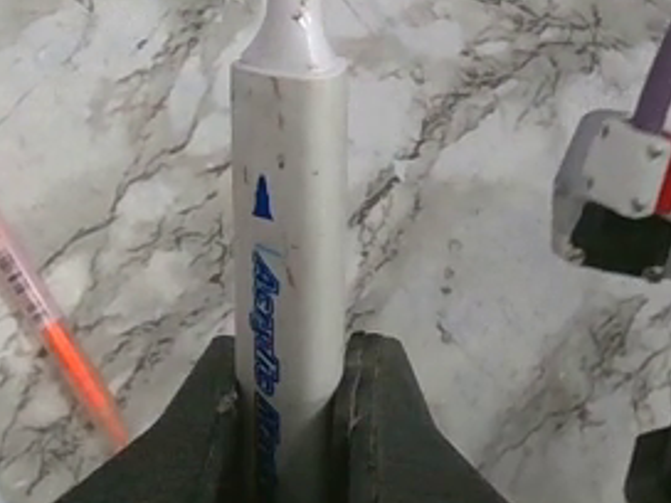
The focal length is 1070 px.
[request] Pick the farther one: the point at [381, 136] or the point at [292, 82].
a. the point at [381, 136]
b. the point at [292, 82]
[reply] a
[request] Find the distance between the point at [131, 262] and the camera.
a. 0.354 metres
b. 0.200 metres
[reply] a
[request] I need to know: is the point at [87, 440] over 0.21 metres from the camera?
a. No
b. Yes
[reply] b
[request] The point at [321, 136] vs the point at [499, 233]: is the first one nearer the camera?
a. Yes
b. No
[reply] a
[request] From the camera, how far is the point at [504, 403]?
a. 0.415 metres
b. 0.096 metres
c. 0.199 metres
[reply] a
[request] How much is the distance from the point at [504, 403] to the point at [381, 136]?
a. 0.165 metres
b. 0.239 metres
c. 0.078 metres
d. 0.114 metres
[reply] d
